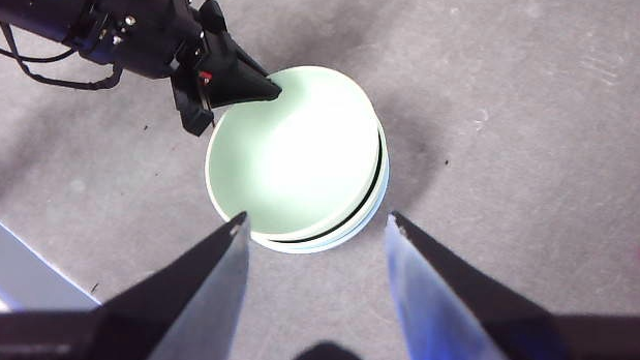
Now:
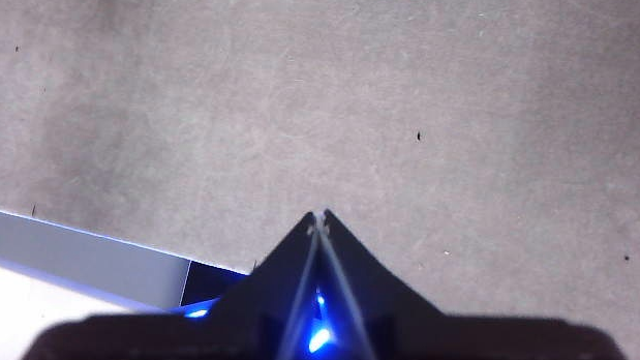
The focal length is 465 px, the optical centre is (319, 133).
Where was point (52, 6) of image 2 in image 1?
hidden
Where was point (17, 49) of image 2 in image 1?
[145, 127]
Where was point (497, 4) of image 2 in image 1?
[622, 269]
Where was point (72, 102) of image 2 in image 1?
[176, 197]
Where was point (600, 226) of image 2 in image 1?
out of view
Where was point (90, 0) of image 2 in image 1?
hidden
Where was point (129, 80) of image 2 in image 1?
hidden
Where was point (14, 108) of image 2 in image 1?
[119, 180]
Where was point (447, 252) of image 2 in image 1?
out of view
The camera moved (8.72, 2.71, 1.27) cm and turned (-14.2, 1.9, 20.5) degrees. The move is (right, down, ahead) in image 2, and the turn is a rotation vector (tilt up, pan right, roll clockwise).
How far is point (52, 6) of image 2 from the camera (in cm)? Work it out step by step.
Match in image 1: hidden, so can't triangulate
Depth ≈ 45.1 cm
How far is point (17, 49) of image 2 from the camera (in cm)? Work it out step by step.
Match in image 1: (145, 127)
Lens distortion: small
Without the rotation = (145, 127) rotated by (14.2, -1.9, -20.5) degrees = (113, 78)
Parallax in x = 113 - 17 = 96 px
Pixels from centre = 113 - 319 = -206 px
Depth = (focal length * move right - pixels from centre * move ahead) / parallax = (465 * 8.72 - (-206) * 1.27) / 96 = (4054.8 - (-261.62)) / 96 = 4316.42 / 96 = 45.0 cm
